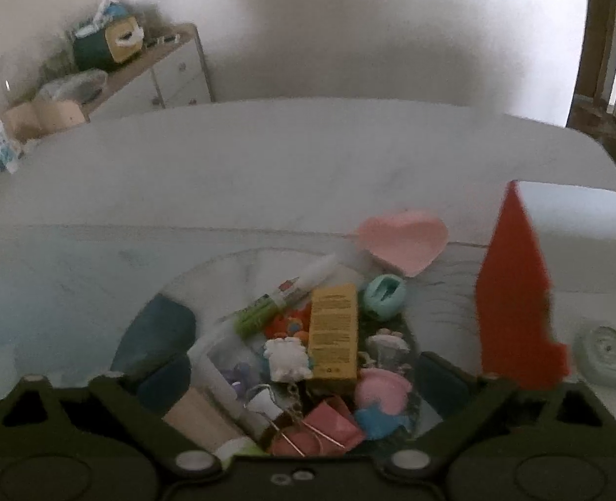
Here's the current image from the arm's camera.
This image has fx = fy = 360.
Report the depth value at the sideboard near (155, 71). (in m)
0.804 meters.
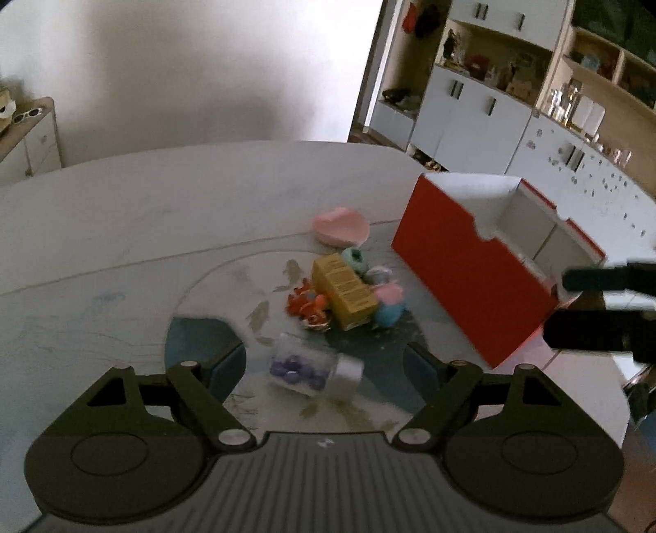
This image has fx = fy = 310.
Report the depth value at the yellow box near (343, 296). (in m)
0.270 meters.
